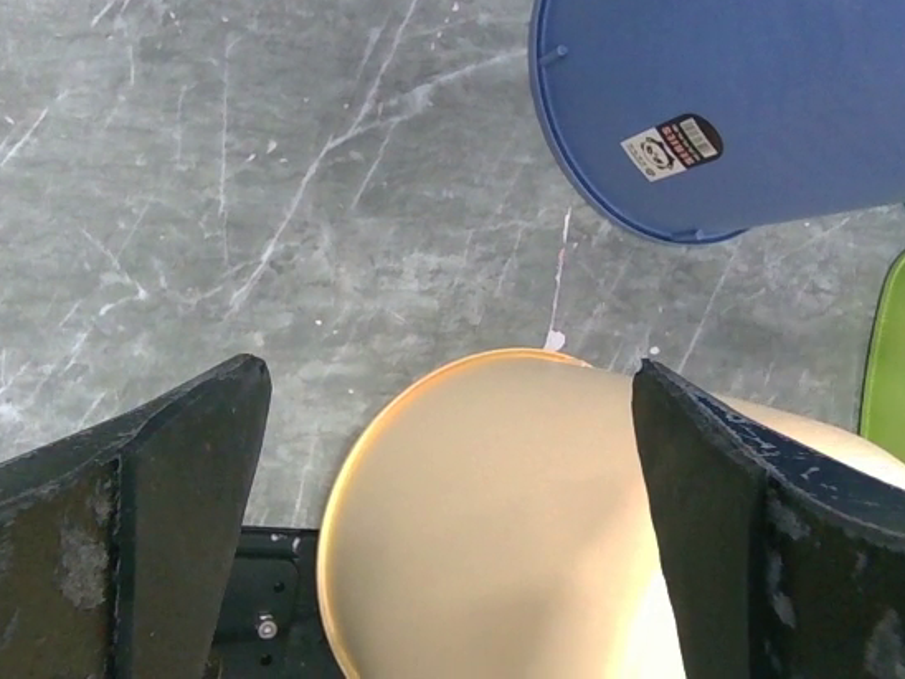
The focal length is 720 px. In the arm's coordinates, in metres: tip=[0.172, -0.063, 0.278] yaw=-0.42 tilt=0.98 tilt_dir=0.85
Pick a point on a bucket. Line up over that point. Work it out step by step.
Bucket: at (816, 52)
Spot straight below the gripper: (266, 327)
Gap right in the picture ≈ 0.192 m
Gap up in the picture ≈ 0.122 m
Picture right, in the arm's axes = (cos(yaw), sin(yaw)) = (cos(-0.42), sin(-0.42)) = (0.913, -0.408)
Picture up, in the arm's axes = (-sin(yaw), cos(yaw)) = (0.408, 0.913)
Move = gap right · picture right + gap up · picture up = 0.192 · (0.913, -0.408) + 0.122 · (0.408, 0.913) = (0.225, 0.033) m
Goal = tip + move = (0.172, -0.063) + (0.225, 0.033) = (0.397, -0.030) m
Length of the move = √(0.225² + 0.033²) = 0.227 m
Already lined up (within 0.02 m)? 0.227 ≥ 0.02, so no
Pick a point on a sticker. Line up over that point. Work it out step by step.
Sticker: at (681, 142)
Spot straight below the gripper: (266, 327)
Gap right in the picture ≈ 0.197 m
Gap up in the picture ≈ 0.102 m
Picture right, in the arm's axes = (cos(yaw), sin(yaw)) = (cos(-0.42), sin(-0.42)) = (0.913, -0.408)
Picture up, in the arm's axes = (-sin(yaw), cos(yaw)) = (0.408, 0.913)
Move = gap right · picture right + gap up · picture up = 0.197 · (0.913, -0.408) + 0.102 · (0.408, 0.913) = (0.221, 0.013) m
Goal = tip + move = (0.172, -0.063) + (0.221, 0.013) = (0.393, -0.050) m
Length of the move = √(0.221² + 0.013²) = 0.221 m
Already lined up (within 0.02 m)? 0.221 ≥ 0.02, so no
